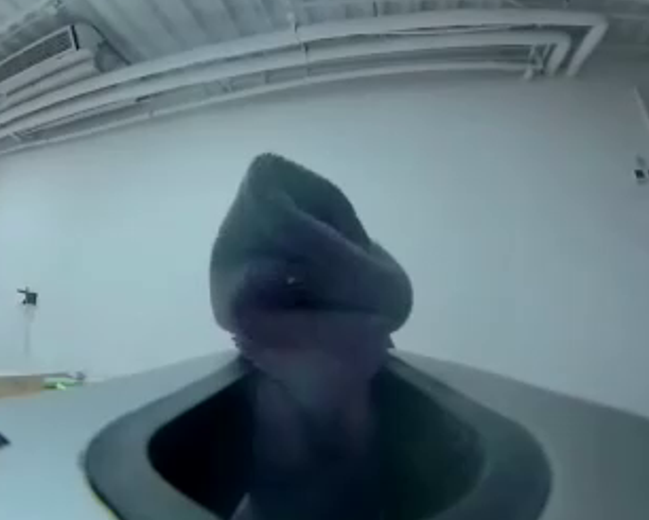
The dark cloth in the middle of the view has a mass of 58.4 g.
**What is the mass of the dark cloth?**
The dark cloth has a mass of 58.4 g.

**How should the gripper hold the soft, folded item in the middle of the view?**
Pinch a fold gently but firmly

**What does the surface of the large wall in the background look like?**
Plain and smooth

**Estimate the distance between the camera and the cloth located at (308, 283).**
About 0.09 m.

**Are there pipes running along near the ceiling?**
Yes, there are pipes running along near the ceiling.

